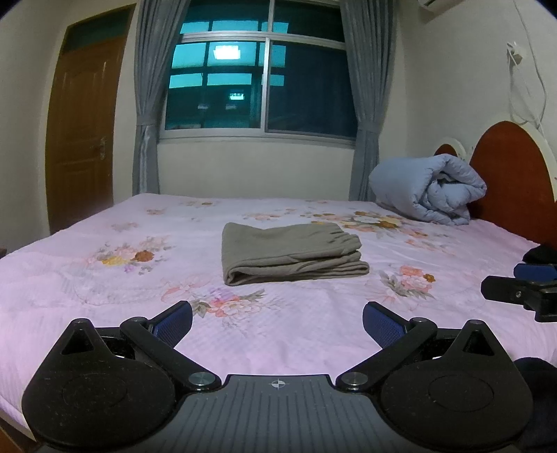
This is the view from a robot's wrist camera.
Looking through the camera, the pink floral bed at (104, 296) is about 0.35 m away.
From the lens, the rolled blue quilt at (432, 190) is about 1.05 m away.
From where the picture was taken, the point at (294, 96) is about 1.91 m away.
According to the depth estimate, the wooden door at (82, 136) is 1.63 m from the camera.
